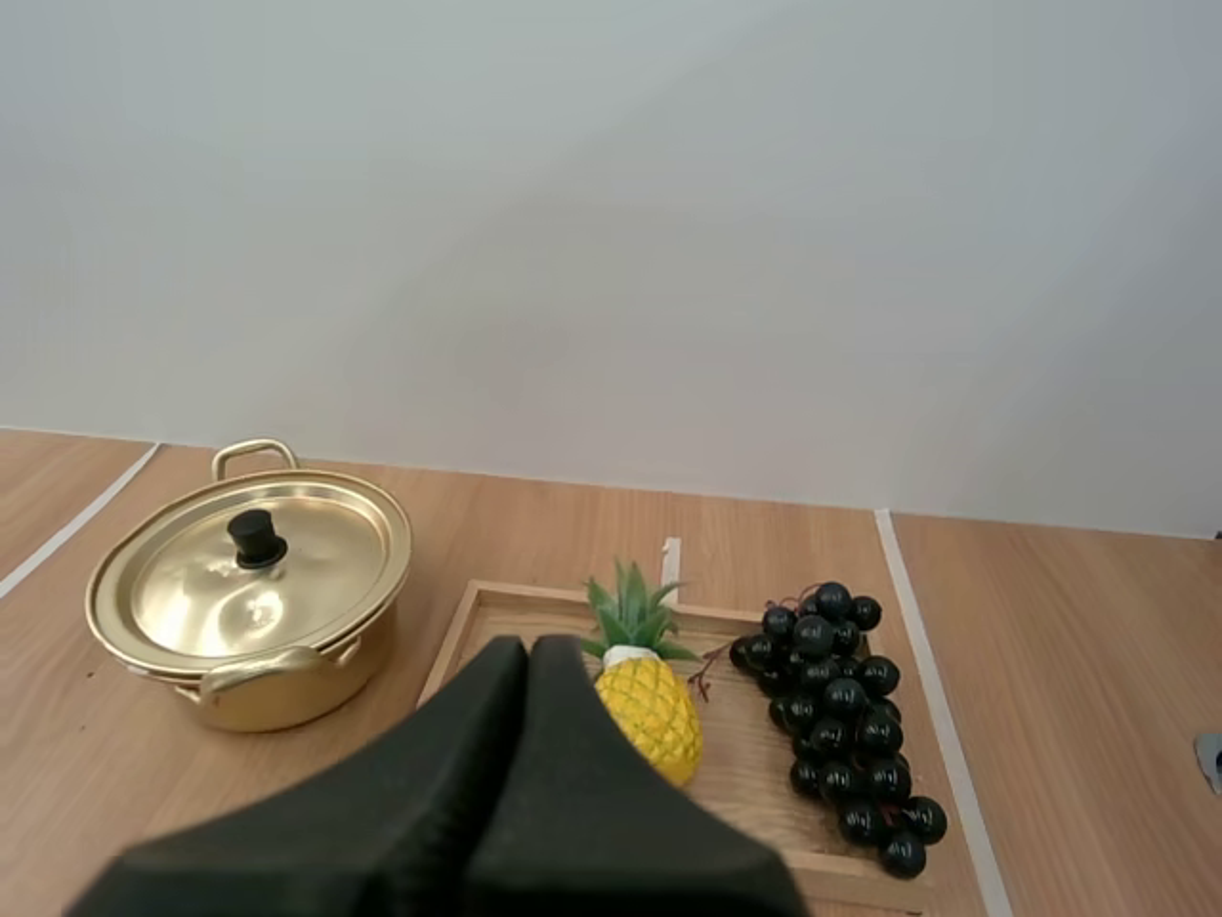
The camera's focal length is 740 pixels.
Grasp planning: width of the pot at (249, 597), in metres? 0.165 metres
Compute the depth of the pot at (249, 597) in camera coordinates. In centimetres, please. 39.3 centimetres
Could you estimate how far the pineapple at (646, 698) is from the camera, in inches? 14.1 inches
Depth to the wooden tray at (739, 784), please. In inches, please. 15.2 inches
